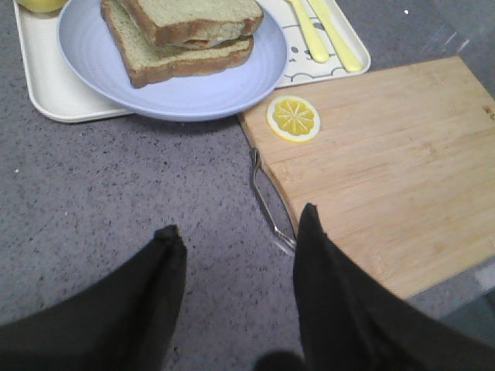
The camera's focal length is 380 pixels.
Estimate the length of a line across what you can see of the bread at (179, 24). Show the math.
Real span: about 12.5 cm
Endpoints: (135, 24), (259, 24)
Span in pixels = 259 - 135 = 124 px
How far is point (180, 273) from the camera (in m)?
0.114
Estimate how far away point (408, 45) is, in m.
0.523
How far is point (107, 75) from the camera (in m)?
0.376
